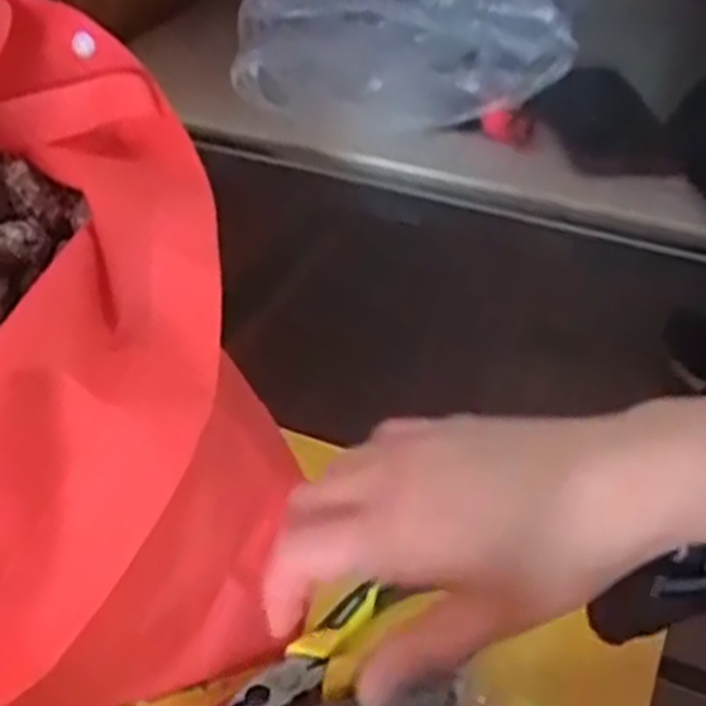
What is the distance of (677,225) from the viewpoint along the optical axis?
633mm

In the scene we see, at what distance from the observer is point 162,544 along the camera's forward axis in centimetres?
38.0

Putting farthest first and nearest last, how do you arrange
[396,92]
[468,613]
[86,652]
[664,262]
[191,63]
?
[191,63] → [396,92] → [664,262] → [86,652] → [468,613]

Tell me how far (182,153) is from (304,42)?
282mm

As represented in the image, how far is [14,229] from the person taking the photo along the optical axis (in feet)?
1.541

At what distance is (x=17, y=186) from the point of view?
48.8 cm

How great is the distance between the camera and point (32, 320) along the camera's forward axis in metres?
0.350

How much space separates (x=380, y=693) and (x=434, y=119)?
1.581 ft

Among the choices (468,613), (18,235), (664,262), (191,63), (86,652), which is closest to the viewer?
(468,613)

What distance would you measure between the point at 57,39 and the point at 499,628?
0.387 m

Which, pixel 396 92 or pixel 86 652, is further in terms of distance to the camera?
pixel 396 92

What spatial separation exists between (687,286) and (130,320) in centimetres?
41.0

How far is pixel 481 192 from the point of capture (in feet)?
2.219

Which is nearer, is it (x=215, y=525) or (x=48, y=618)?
(x=48, y=618)

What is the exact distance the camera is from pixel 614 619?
0.334m

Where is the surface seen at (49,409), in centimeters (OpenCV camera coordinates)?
(-10.1, 1.9, 32.4)

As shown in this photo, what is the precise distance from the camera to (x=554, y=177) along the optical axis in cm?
68.4

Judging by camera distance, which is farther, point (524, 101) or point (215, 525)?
point (524, 101)

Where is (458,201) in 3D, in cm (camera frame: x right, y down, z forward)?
(7.2, -10.3, 67.6)

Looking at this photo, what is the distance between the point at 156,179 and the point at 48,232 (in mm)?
59

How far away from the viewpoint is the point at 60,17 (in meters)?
0.513

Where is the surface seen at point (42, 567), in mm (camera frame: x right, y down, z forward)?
(-100, 69, 311)
